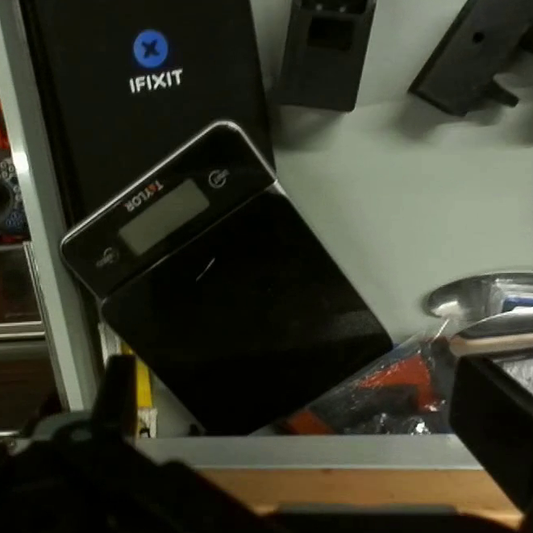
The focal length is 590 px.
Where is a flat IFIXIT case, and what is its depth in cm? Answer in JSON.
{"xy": [151, 106], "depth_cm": 36.7}
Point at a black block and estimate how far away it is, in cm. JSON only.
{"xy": [323, 61], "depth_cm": 33.1}
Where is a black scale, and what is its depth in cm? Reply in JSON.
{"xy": [248, 297], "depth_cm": 38.8}
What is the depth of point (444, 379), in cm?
38.2
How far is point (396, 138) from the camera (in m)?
0.377
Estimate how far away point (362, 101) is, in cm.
37.4
